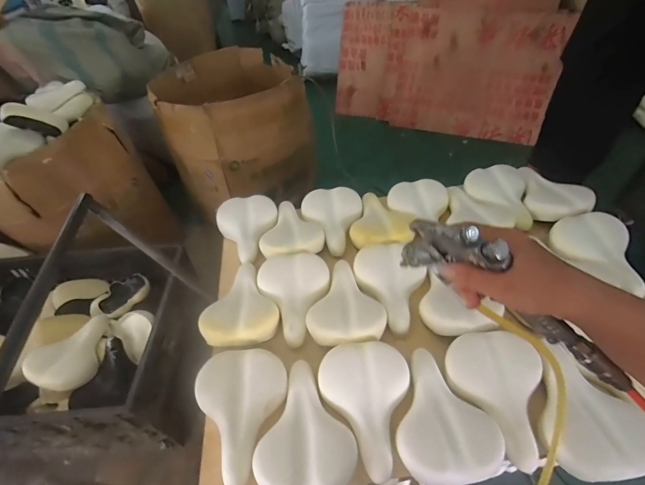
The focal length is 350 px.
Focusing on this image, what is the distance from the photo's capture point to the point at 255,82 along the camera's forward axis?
1723 millimetres

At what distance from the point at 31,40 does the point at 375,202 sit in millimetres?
1552

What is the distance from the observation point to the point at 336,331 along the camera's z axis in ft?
2.579

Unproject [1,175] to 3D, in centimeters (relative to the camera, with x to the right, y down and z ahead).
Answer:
(-107.9, -22.6, 116.0)

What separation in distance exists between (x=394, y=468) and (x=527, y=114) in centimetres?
210.5

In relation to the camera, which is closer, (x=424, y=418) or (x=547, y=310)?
(x=547, y=310)

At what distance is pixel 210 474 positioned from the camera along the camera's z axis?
0.656 meters

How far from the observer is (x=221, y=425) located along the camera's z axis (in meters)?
0.696

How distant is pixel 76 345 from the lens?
41.86 inches

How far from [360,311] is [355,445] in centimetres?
27.1

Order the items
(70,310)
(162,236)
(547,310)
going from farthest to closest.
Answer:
(162,236), (70,310), (547,310)

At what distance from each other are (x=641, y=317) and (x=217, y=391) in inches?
26.83

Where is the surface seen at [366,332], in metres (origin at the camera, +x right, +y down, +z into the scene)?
(0.099, 0.201, 0.776)

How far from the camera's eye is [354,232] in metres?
1.004

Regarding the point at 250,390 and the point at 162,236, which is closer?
the point at 250,390

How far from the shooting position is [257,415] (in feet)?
2.262

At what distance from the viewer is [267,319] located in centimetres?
83.8

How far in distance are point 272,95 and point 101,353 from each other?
3.608ft

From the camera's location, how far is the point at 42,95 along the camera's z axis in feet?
4.725

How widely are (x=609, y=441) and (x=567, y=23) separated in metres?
2.060

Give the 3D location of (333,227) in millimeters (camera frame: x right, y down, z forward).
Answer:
(33, -44, 1020)

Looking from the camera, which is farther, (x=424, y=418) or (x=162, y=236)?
(x=162, y=236)

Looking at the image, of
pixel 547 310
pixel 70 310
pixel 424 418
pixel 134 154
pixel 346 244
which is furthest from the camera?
pixel 134 154
